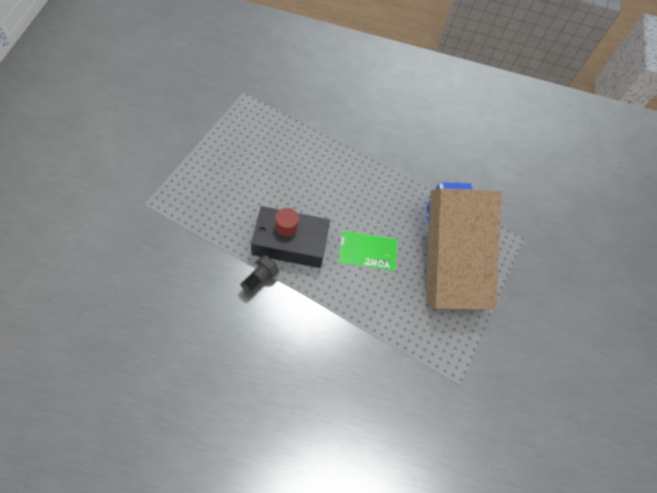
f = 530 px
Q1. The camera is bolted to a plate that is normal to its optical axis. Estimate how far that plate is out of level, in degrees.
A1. 27

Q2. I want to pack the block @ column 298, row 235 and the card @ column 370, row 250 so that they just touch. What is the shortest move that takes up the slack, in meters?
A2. 0.022

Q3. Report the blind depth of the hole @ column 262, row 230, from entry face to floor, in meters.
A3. 0.005

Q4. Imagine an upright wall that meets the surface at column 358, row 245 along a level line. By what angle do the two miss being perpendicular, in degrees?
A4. 0

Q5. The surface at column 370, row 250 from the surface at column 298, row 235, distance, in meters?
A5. 0.117

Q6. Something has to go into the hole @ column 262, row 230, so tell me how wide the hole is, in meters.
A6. 0.011

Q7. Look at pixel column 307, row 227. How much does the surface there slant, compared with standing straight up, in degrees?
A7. 90

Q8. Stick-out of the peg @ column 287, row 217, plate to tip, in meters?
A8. 0.026

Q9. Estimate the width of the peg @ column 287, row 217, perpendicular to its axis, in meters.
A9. 0.032

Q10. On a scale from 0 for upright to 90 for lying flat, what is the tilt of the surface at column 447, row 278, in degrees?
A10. 61

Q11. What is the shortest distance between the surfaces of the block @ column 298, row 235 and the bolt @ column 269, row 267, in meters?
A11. 0.006

